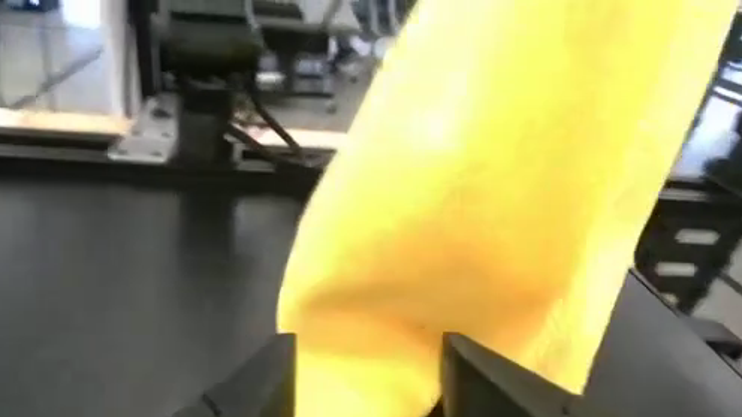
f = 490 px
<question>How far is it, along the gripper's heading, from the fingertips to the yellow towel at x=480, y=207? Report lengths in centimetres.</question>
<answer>3.9 centimeters</answer>
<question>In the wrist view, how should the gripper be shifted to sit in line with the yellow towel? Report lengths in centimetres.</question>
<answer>3.4 centimeters right and 2.6 centimeters up</answer>
